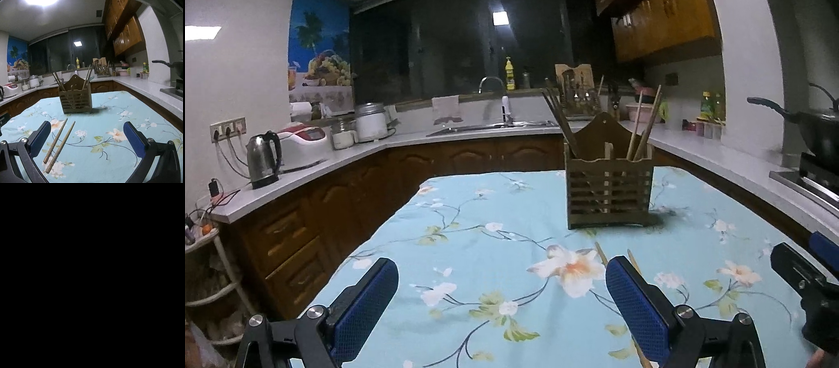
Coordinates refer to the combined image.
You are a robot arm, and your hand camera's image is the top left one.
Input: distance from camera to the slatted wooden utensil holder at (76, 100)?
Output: 15.7 inches.
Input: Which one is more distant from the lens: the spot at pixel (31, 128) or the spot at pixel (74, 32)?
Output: The spot at pixel (74, 32).
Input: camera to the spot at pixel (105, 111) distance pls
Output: 15.6 inches.
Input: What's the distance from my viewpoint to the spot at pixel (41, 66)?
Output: 82.8 inches.
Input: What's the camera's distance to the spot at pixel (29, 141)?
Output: 2.2 inches.
